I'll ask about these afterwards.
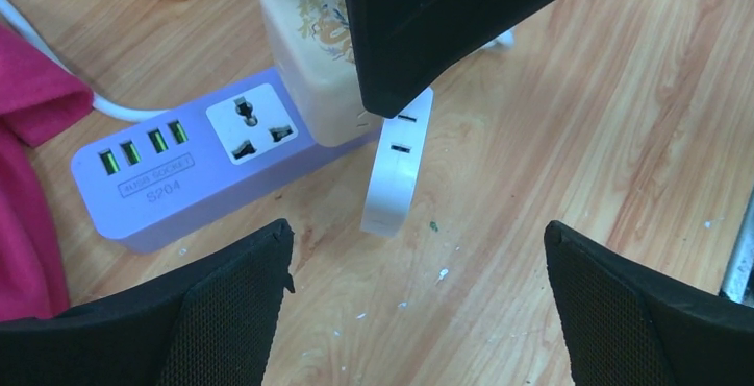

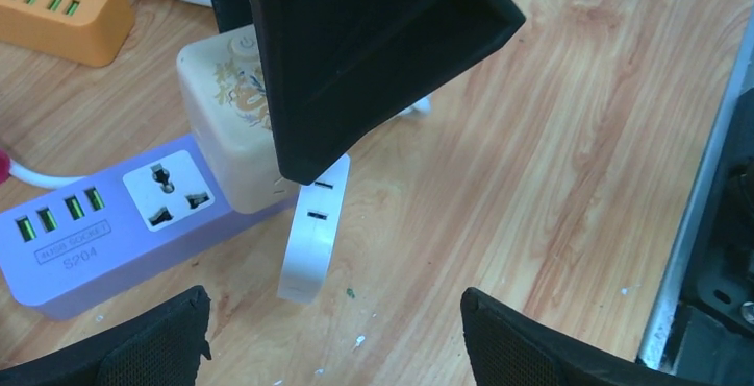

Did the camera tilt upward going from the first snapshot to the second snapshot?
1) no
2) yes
2) yes
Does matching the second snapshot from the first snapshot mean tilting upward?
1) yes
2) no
1) yes
